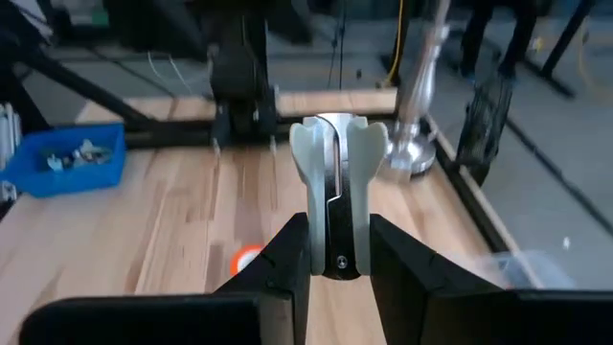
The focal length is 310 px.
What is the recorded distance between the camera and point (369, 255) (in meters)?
0.095

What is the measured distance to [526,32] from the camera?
8.176 ft

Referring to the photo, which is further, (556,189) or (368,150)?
(556,189)

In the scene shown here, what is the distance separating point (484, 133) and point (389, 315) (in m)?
1.674

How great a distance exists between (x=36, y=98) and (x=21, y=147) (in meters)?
0.088

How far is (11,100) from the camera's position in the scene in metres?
0.493

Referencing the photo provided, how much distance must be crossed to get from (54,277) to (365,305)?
1.345 feet

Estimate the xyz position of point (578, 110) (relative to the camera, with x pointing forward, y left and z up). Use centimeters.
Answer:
(240.7, -208.8, 49.0)

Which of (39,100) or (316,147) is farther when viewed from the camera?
(39,100)

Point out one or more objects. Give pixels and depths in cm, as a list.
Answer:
- pale staple remover (331, 182): 10.4 cm

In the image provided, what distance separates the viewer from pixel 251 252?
16.33 inches

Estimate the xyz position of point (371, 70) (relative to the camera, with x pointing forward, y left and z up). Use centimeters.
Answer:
(271.4, -51.5, 90.0)

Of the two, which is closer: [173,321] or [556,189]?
[173,321]

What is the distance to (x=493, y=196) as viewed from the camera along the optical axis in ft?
5.581

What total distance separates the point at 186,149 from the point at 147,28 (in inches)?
18.42

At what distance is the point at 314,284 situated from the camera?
1.346ft

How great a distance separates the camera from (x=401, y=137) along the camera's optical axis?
1.777 feet

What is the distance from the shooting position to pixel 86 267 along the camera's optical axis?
414mm
